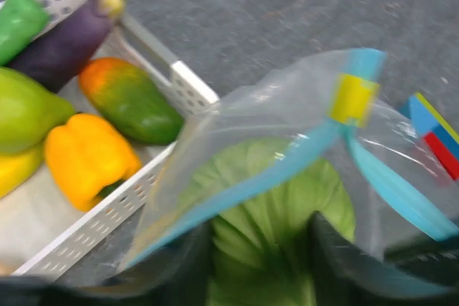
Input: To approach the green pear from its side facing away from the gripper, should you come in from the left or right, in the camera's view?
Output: left
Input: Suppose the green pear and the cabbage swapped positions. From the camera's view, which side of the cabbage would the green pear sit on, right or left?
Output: right
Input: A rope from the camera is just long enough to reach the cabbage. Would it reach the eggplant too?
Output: no
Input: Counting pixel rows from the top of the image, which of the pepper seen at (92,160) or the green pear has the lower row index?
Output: the green pear
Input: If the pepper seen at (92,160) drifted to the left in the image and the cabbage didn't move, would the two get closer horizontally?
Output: no
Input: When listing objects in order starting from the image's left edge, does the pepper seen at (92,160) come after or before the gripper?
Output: before
